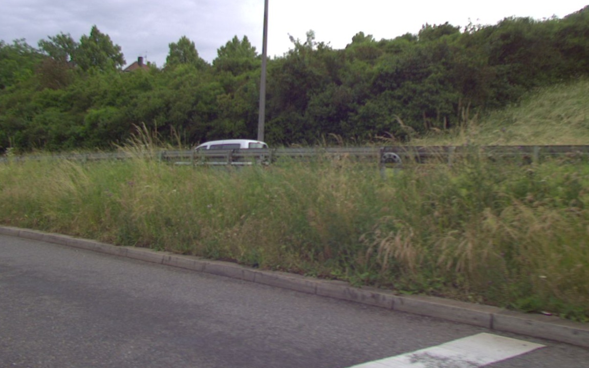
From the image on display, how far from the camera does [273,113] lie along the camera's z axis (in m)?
30.4

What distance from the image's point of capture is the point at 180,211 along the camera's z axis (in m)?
8.12

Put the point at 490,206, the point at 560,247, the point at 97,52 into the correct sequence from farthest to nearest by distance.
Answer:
the point at 97,52, the point at 490,206, the point at 560,247

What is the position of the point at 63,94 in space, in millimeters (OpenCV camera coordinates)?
(-21838, -8253, 48137)

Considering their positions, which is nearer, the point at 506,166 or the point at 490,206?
the point at 490,206

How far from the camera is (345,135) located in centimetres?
2798

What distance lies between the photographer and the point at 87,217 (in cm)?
1016

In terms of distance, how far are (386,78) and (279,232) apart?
21403 millimetres

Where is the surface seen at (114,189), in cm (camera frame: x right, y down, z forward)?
(-376, 10, 1076)

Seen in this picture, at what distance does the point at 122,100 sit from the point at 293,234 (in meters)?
39.5

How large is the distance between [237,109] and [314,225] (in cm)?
2570

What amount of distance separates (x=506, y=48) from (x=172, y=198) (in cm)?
2470

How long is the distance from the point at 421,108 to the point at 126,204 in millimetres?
19529

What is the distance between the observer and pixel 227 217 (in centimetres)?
828

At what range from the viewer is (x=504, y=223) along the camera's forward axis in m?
5.89

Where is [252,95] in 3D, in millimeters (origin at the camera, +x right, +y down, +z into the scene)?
(-2587, -5221, 30843)

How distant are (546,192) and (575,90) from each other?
75.5ft

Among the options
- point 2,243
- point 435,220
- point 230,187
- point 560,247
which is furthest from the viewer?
point 2,243

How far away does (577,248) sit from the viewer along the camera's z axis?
5321mm

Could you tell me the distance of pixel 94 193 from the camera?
11.0m

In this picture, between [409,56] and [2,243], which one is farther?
[409,56]

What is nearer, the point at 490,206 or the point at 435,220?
the point at 490,206

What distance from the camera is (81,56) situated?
6985 cm
